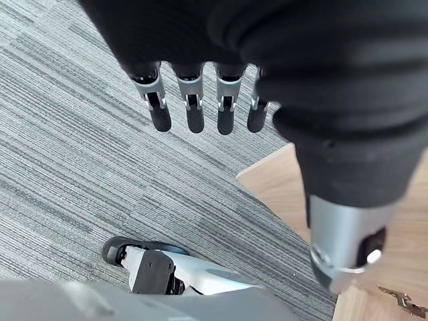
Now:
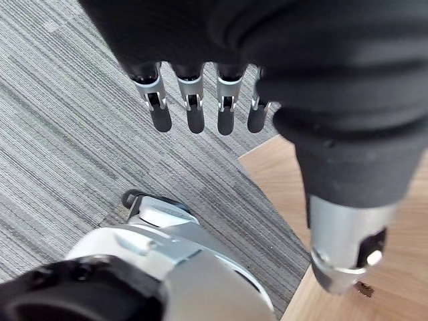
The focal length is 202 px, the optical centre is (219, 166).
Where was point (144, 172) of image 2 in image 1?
[124, 216]
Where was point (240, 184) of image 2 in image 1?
[243, 206]
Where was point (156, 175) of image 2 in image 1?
[140, 216]
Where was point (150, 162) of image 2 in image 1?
[130, 200]
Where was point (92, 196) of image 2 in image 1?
[63, 260]
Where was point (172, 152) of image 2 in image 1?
[156, 183]
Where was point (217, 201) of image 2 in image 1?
[220, 232]
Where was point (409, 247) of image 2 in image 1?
out of view
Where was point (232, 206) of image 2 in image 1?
[239, 234]
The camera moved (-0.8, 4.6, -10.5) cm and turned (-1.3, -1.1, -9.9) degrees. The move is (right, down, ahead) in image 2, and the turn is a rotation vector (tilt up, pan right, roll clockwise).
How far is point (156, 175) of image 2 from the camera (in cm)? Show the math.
Match in image 1: (140, 216)
Lens distortion: small
Corrected for the turn = (140, 216) rotated by (1.3, 1.1, 9.9) degrees = (138, 197)
Shift in y = 197 - 175 = 22 px
Pixels from centre = 197 - 166 = 31 px
Depth = (focal length * move down - pixels from centre * move ahead) / shift = (202 * 4.6 - 31 * (-10.5)) / 22 = (929.2 - (-325.5)) / 22 = 1254.7 / 22 = 57.0 cm
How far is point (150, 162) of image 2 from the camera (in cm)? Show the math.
Match in image 1: (130, 200)
Lens distortion: small
Corrected for the turn = (130, 200) rotated by (1.3, 1.1, 9.9) degrees = (131, 180)
Shift in x = 131 - 150 = -19 px
Pixels from centre = 131 - 219 = -88 px
Depth = (focal length * move right - pixels from centre * move ahead) / shift = (202 * (-0.8) - (-88) * (-10.5)) / (-19) = (-161.6 - 924) / (-19) = -1085.6 / (-19) = 57.1 cm
